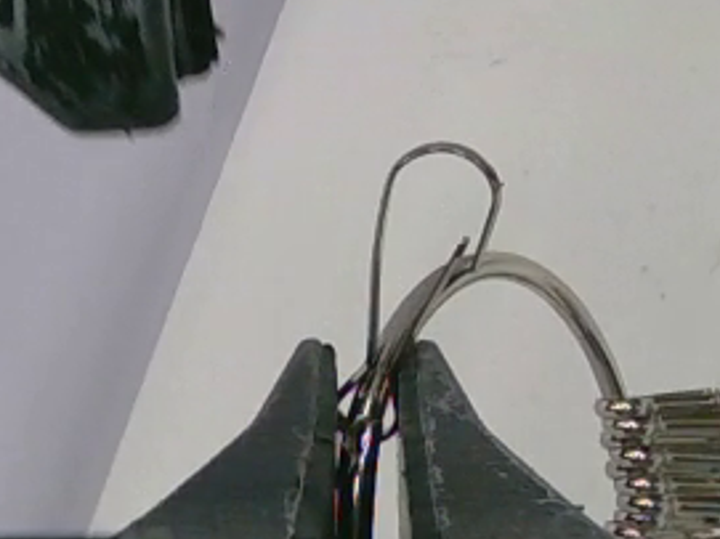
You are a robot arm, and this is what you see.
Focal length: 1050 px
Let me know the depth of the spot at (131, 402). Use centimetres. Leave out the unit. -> 79.7
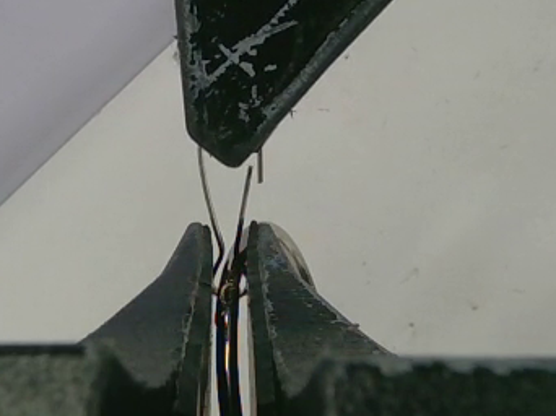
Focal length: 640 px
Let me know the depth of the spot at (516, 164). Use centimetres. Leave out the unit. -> 48.9
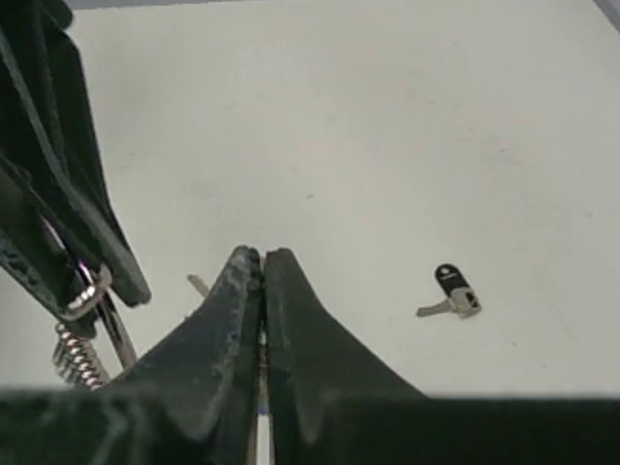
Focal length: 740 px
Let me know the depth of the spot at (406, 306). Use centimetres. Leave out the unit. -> 60.3
